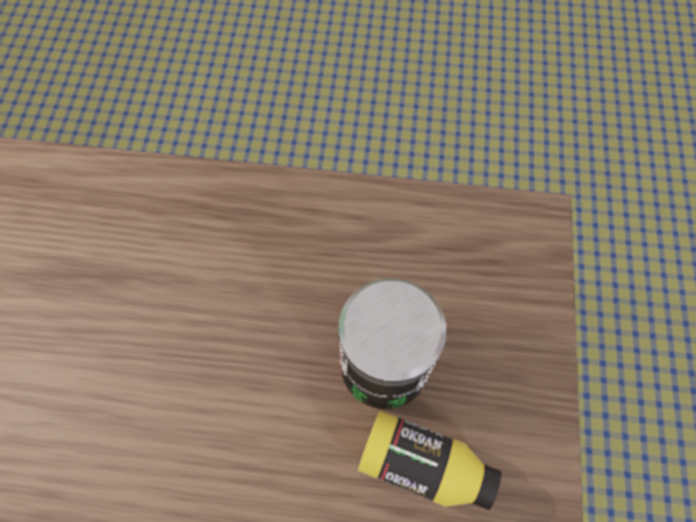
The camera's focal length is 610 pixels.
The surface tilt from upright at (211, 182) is 90 deg.
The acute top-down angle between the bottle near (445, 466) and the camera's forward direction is 69 deg.
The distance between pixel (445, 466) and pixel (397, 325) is 11.2 centimeters.
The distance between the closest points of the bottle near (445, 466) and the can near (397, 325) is 0.5 centimeters.
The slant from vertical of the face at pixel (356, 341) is 89 deg.
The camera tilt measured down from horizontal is 66 deg.
